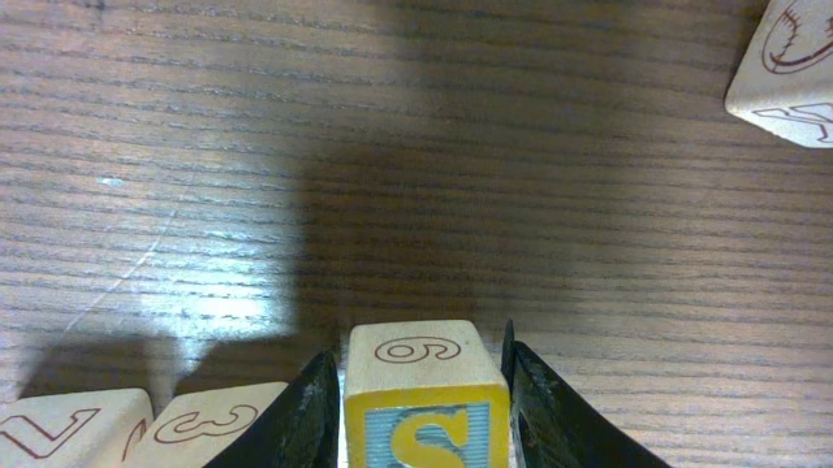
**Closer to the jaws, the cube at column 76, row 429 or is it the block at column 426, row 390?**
block

